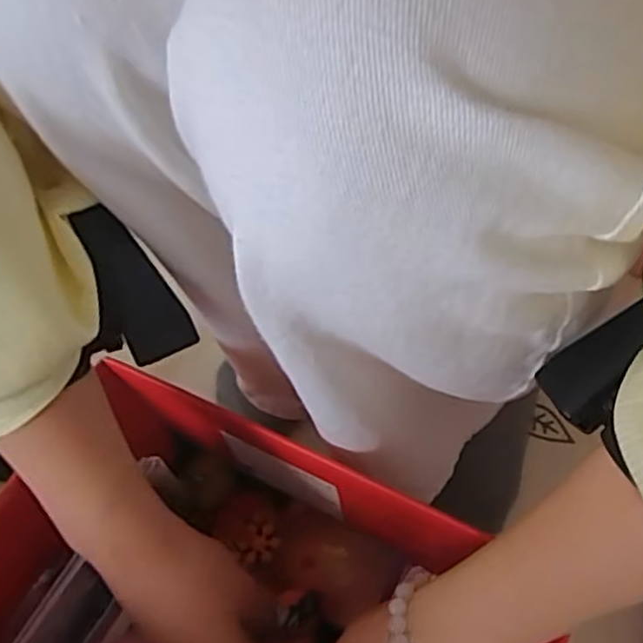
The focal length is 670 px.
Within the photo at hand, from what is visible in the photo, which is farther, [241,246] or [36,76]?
[36,76]

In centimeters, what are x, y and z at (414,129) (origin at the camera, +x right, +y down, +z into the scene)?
(2.3, -4.3, 16.2)

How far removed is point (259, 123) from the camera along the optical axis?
171 millimetres

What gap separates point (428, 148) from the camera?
16.4 cm

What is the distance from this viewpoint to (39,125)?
0.243m

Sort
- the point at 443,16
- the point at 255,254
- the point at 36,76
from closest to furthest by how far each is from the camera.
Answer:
the point at 443,16
the point at 255,254
the point at 36,76

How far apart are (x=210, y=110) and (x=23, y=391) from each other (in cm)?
14.5

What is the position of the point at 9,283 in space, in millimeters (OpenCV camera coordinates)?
(-101, -10, 251)

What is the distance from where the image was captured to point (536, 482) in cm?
53.8

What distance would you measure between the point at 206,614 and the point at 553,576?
18.0 centimetres

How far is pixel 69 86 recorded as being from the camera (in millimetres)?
226

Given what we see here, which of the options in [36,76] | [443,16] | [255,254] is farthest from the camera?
[36,76]

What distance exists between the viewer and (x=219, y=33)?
176mm

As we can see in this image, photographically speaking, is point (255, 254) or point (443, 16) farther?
point (255, 254)

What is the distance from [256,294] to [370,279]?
41mm

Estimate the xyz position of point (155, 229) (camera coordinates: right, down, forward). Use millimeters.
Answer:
(-65, -35, 303)

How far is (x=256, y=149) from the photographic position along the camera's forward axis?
0.575 feet

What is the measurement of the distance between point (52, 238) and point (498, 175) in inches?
6.65

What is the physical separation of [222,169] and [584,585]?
0.178 meters

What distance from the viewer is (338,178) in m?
0.168

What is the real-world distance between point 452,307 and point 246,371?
0.884 ft

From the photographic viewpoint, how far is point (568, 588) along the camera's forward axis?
22.0cm
